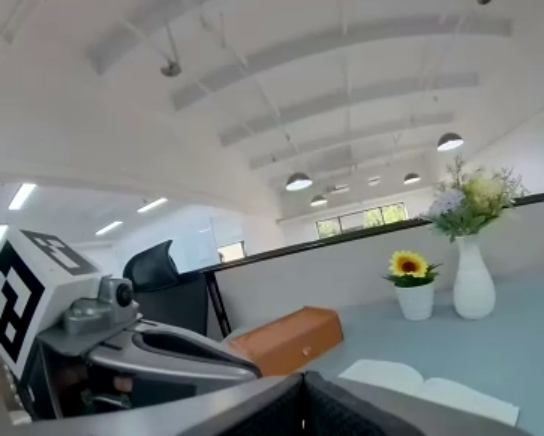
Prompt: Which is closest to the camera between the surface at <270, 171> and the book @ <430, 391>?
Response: the book @ <430, 391>

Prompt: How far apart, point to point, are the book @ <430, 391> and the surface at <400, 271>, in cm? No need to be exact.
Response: 31 cm

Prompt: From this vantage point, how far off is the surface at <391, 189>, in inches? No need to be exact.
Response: 208 in

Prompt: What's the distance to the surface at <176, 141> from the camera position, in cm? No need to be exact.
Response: 380 cm

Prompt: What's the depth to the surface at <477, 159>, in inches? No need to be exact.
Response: 152 in

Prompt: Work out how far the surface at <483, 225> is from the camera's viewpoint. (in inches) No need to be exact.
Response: 14 in

